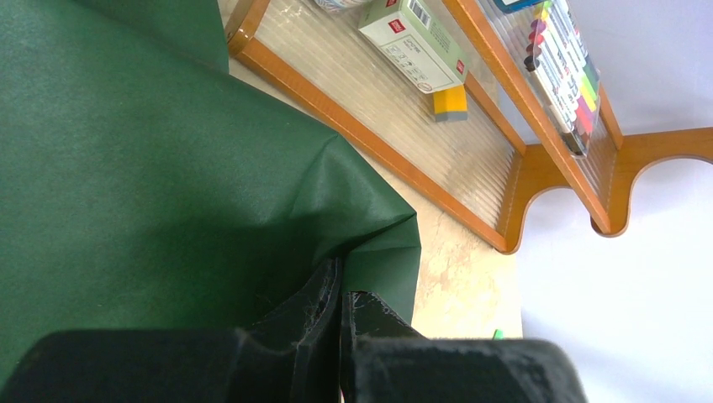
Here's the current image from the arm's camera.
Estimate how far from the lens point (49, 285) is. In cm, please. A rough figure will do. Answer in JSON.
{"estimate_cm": 13}
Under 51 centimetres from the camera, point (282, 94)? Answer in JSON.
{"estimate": true}
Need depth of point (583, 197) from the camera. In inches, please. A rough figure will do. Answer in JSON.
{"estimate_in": 16}
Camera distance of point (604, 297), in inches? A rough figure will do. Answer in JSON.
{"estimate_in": 23}
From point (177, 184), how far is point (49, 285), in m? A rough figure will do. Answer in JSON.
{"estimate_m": 0.06}
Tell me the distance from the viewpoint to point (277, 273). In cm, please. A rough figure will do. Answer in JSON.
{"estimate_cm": 15}
